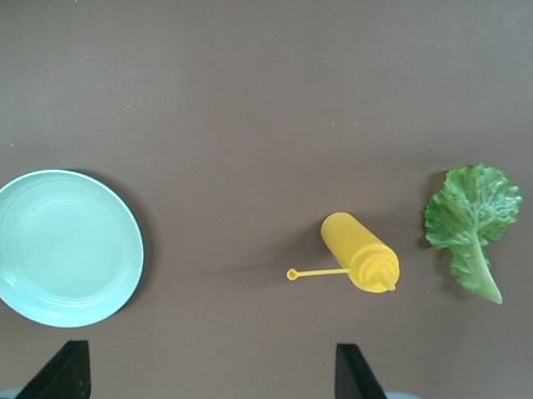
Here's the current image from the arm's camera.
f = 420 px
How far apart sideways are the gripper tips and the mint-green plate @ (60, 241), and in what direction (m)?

The horizontal offset in the image from the tool tip to the mint-green plate @ (60, 241) is 0.21 m to the left.

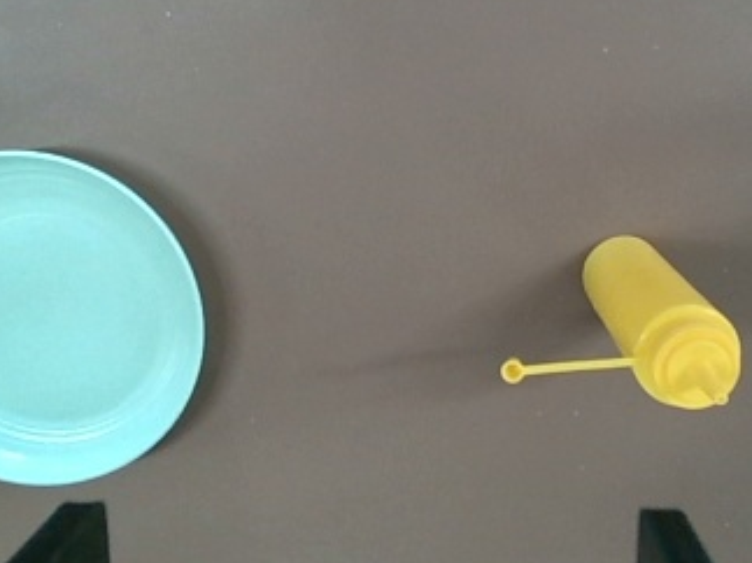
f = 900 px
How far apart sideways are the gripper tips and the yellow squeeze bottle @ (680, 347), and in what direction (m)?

The horizontal offset in the image from the tool tip to the yellow squeeze bottle @ (680, 347) is 0.12 m to the right.

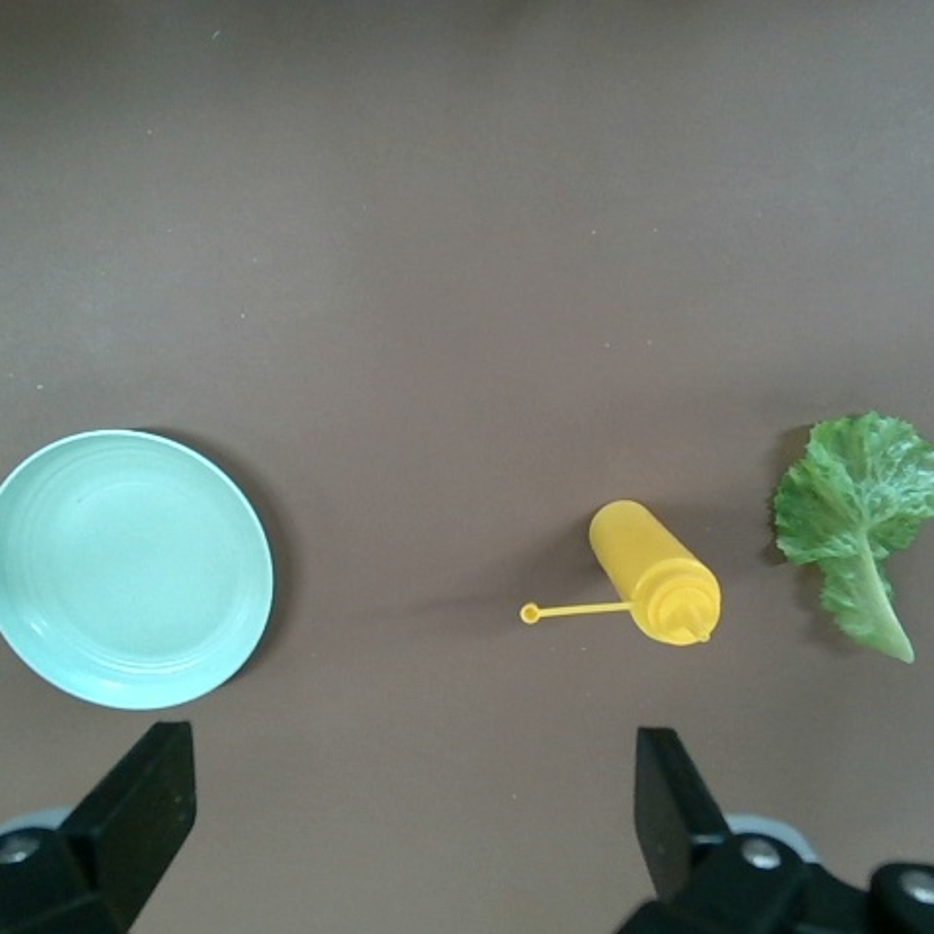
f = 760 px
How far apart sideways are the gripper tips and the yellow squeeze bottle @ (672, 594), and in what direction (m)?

The horizontal offset in the image from the tool tip to the yellow squeeze bottle @ (672, 594) is 0.12 m to the right.

